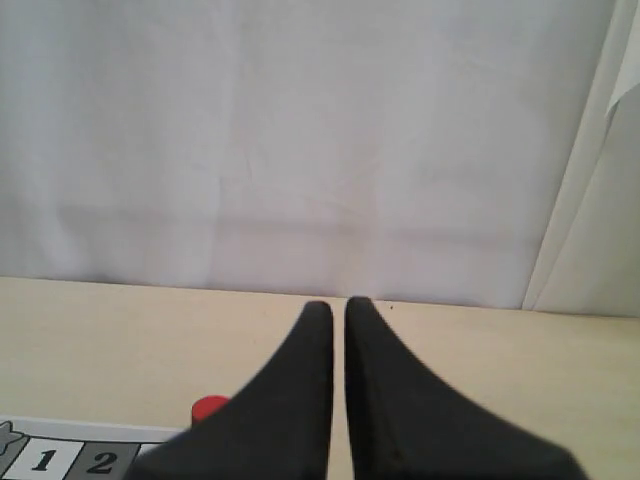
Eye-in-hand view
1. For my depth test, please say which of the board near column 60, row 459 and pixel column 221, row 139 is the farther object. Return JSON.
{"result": "pixel column 221, row 139"}
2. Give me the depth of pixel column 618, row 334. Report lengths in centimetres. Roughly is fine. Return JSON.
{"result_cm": 70}
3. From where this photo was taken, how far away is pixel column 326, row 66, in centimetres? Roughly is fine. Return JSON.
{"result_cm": 64}
